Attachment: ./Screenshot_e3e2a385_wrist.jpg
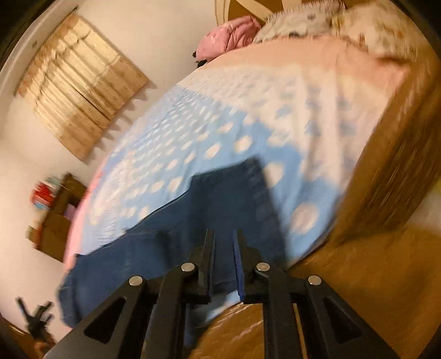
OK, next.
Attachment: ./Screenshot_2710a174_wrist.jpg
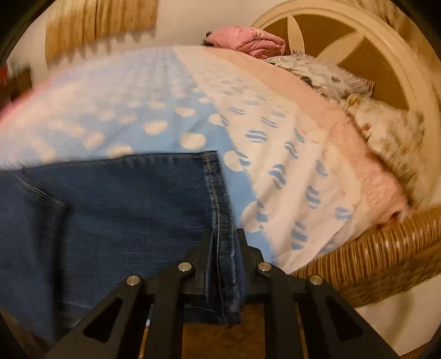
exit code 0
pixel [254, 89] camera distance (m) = 0.367
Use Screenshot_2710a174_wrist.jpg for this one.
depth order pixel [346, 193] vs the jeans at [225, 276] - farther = pixel [346, 193]
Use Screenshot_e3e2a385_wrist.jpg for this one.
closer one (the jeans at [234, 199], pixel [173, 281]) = pixel [173, 281]
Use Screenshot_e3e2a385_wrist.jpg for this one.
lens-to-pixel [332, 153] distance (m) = 0.161
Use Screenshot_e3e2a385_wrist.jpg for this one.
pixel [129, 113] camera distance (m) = 1.748
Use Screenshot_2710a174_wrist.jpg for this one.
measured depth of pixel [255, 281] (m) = 0.065
